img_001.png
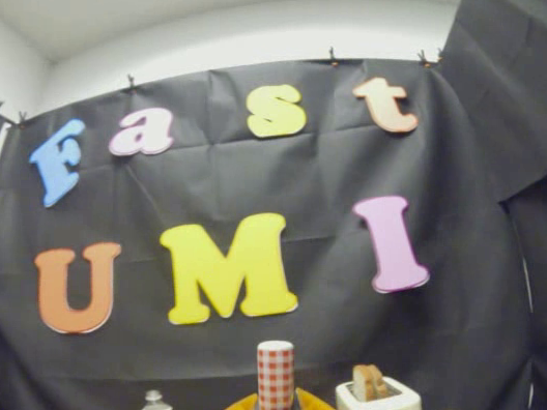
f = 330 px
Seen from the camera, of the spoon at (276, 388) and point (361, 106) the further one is point (361, 106).
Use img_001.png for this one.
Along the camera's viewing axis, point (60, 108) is 47.2 in out.
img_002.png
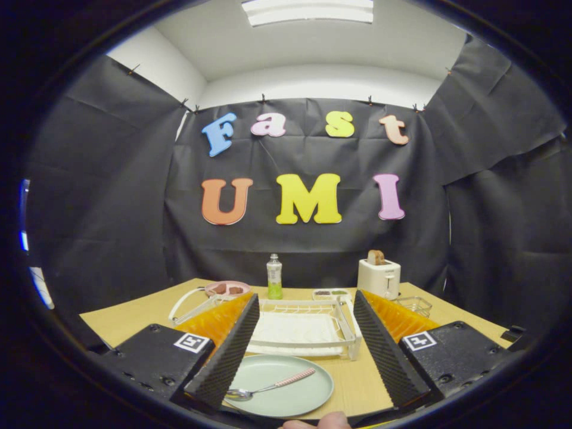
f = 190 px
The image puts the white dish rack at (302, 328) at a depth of 16.7 in.
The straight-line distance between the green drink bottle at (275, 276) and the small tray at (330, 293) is 9.8 in.
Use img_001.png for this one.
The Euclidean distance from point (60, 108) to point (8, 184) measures 17.5 in.
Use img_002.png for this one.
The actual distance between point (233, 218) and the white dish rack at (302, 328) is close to 30.3 in.
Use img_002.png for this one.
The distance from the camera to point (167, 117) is 39.1 in.
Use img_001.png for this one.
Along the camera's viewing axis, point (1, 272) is 33.8 in out.
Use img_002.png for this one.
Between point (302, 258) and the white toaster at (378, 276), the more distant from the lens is point (302, 258).
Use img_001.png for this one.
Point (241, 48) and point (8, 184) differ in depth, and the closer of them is point (8, 184).
